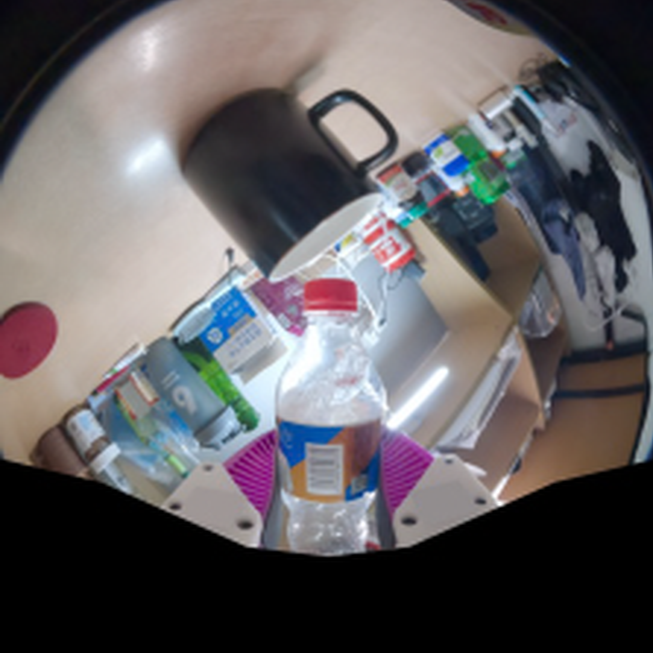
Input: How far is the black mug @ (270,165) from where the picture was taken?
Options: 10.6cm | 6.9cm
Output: 10.6cm
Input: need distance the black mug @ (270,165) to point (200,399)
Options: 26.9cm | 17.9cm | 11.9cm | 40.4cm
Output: 40.4cm
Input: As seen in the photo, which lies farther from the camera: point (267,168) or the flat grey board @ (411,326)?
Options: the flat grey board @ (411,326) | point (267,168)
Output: the flat grey board @ (411,326)
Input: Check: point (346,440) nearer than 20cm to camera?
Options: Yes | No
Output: Yes
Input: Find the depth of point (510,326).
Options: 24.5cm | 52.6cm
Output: 52.6cm
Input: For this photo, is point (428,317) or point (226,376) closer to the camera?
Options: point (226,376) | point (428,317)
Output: point (226,376)
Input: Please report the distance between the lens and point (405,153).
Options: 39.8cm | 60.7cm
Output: 39.8cm
